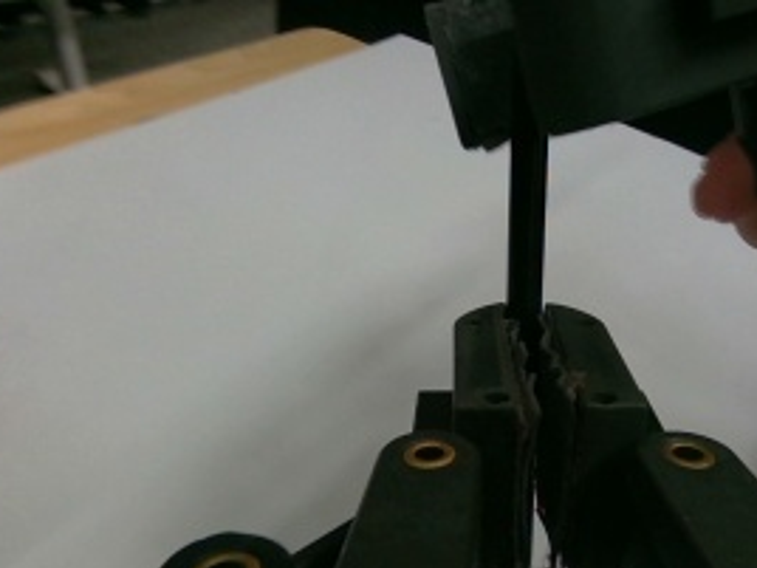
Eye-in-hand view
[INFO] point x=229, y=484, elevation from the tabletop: 0.0 cm
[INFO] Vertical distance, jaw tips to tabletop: 12.1 cm
